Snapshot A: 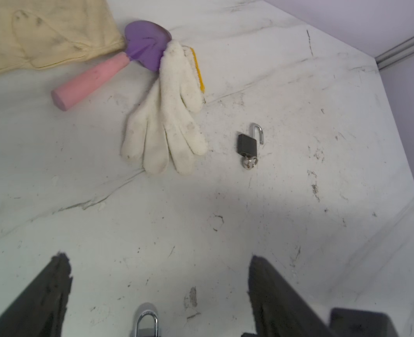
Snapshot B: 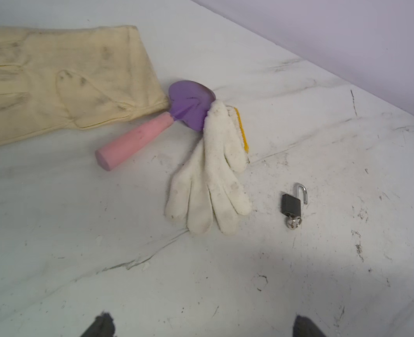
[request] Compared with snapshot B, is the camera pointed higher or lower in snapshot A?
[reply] Lower
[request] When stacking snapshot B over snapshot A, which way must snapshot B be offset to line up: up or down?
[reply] Up
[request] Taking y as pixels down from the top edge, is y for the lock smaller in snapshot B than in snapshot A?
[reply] No
